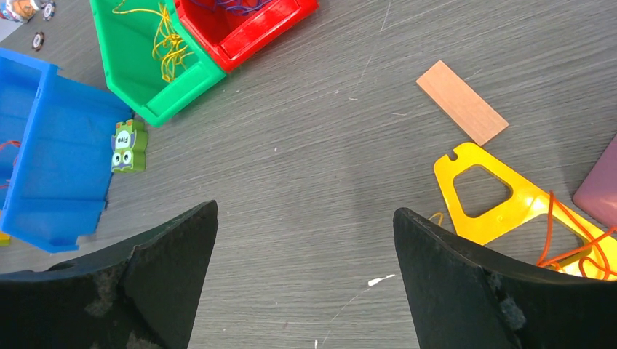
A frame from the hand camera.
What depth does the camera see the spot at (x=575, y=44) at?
22.5 cm

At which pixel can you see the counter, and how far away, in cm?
(x=327, y=167), 30.5 cm

